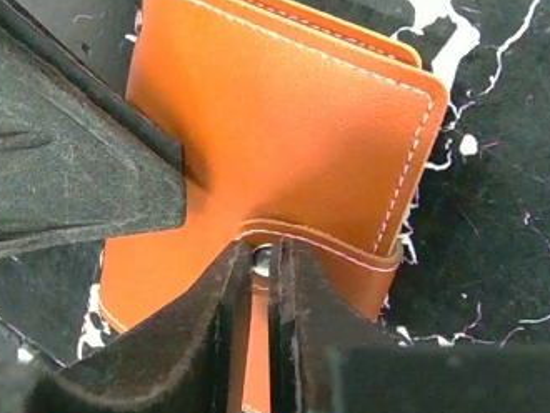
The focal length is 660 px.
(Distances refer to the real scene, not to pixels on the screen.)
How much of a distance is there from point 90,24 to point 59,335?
0.116 meters

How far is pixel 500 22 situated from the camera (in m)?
0.131

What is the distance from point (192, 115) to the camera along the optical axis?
15.6 cm

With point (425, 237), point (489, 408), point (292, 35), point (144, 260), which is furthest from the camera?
point (144, 260)

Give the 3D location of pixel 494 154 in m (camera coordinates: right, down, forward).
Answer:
(0.048, -0.012, 0.141)

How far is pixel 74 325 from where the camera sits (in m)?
0.234

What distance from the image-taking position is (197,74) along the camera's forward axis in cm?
15.1

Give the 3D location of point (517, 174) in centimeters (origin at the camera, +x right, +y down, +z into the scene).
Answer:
(5.3, -0.7, 14.1)

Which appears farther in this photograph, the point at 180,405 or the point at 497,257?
the point at 497,257

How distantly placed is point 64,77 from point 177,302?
0.057m

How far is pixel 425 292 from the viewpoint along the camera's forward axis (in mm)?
161

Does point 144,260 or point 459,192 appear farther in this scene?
point 144,260

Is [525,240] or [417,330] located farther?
[417,330]

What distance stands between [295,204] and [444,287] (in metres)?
0.042

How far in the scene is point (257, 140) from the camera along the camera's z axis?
5.85 inches

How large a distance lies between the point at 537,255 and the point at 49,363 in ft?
0.611

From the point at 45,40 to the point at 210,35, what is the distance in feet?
0.117

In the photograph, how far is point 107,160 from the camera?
138mm

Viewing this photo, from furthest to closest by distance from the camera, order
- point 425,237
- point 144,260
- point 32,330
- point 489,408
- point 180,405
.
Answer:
1. point 32,330
2. point 144,260
3. point 425,237
4. point 180,405
5. point 489,408

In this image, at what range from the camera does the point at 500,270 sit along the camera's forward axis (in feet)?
0.492

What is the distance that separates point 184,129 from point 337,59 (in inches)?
1.74

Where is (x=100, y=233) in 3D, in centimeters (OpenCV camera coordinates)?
(-3.7, 0.6, 14.3)

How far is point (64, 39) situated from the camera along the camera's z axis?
19.1 cm
